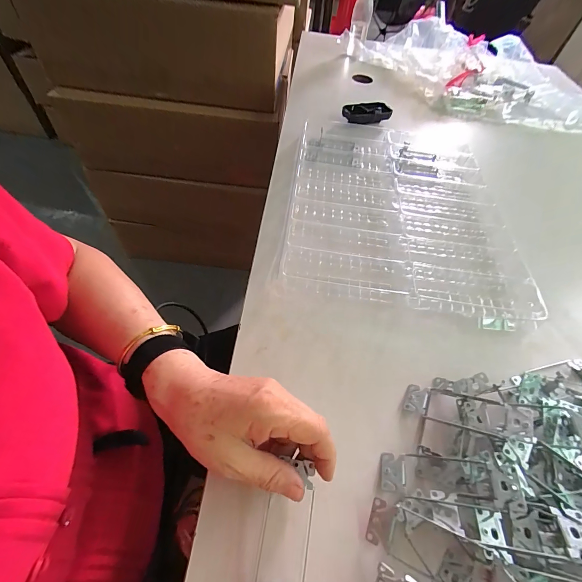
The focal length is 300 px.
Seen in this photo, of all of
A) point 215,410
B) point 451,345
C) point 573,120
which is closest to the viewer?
point 215,410

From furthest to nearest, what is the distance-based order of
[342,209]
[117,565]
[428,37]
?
[428,37] > [342,209] > [117,565]

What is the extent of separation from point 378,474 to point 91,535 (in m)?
0.255

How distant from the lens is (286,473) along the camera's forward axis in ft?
0.764

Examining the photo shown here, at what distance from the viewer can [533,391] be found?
29.7 centimetres

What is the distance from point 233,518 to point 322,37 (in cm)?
119.9

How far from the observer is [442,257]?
18.04 inches

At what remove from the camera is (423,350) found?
364 mm

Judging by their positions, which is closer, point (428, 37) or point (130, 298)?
point (130, 298)

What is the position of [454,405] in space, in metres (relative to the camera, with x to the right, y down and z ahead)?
(0.178, 0.124, 0.330)

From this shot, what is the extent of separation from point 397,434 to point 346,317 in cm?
14.1

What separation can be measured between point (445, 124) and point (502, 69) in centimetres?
35.1

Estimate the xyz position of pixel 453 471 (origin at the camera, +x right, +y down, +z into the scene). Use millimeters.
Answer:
(148, 164, 277)

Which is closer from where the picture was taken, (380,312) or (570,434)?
(570,434)

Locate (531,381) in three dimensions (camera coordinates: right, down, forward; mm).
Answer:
(235, 88, 297)

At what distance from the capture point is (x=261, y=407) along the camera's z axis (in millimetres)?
223

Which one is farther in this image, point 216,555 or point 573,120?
point 573,120

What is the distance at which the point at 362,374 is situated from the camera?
34.6 centimetres

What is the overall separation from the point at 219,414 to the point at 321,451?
3.32 inches

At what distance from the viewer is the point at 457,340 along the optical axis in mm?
369

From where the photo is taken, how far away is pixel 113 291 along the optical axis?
305 mm

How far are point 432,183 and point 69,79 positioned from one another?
1.009m

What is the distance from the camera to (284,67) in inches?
38.59
